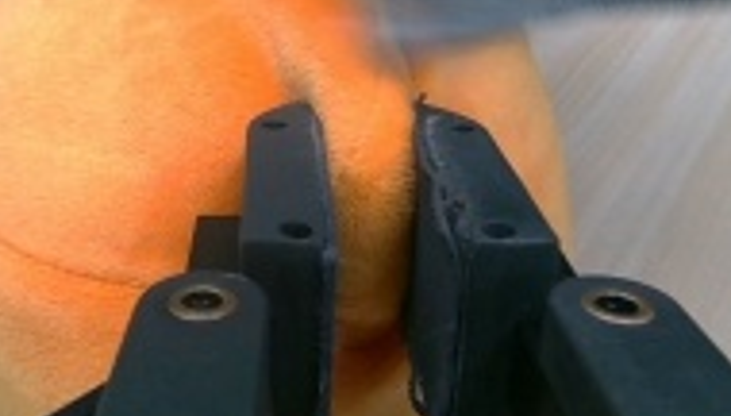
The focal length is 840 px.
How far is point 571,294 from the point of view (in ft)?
0.246

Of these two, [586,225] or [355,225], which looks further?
[586,225]

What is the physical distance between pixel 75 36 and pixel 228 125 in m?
0.027

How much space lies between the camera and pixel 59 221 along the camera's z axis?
0.102 m

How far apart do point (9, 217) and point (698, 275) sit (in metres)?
0.195

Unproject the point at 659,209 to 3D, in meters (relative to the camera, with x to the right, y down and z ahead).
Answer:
(0.086, 0.000, 0.257)

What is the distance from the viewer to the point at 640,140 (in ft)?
0.908

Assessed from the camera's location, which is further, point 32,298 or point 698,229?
point 698,229

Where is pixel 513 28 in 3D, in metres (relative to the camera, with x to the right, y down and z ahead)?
(0.022, -0.027, 0.127)

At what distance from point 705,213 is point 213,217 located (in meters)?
0.201

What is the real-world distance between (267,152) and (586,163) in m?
0.194

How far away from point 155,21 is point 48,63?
0.016 meters

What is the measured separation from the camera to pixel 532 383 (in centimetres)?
8.0

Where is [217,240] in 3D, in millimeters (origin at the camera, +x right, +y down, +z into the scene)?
(-16, 3, 91)

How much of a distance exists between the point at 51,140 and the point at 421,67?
0.051 m

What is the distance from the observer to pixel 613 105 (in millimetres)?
288

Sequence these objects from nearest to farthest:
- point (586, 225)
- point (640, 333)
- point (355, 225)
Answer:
point (640, 333) → point (355, 225) → point (586, 225)

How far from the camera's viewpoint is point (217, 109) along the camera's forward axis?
0.104 metres

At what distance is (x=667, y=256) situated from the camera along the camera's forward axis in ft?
0.805

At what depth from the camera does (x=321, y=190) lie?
0.085 meters

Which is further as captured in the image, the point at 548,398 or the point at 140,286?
the point at 140,286

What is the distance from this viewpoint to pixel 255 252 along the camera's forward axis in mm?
77

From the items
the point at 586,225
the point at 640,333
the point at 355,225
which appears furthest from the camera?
the point at 586,225
